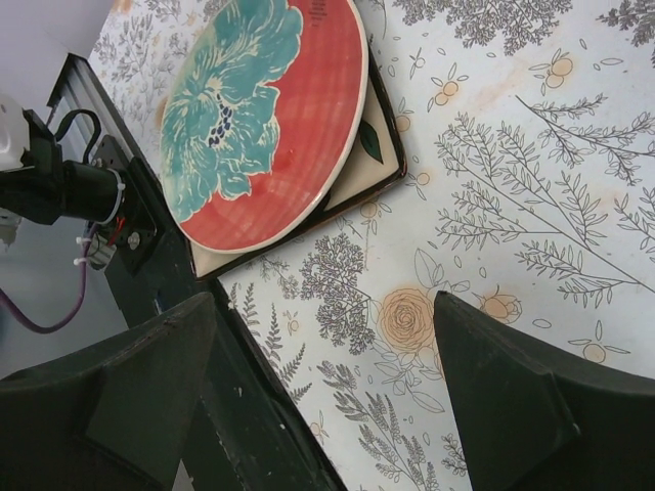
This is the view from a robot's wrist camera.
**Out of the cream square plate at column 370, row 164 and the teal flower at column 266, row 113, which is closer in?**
The cream square plate.

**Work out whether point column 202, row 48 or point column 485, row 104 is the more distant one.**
Point column 202, row 48.

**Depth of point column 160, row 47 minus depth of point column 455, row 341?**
34.8 centimeters.

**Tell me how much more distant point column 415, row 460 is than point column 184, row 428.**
11.8 centimeters.

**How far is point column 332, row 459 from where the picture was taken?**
26.6 centimeters.

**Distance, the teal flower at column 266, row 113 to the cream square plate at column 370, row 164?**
10.6 centimeters.

